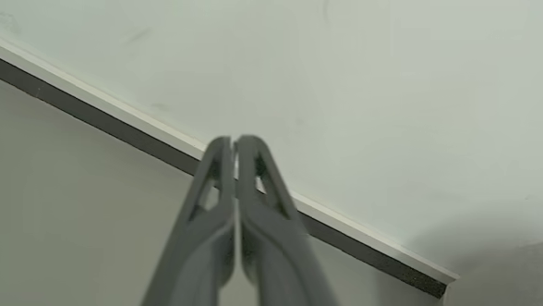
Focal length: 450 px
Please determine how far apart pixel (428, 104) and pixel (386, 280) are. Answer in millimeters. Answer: 375 mm
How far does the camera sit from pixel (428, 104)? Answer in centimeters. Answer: 67.2 cm
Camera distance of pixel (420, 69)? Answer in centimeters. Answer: 63.7 cm
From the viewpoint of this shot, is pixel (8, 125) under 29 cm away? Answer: no
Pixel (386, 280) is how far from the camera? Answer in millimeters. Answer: 884 mm
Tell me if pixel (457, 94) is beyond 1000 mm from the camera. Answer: no
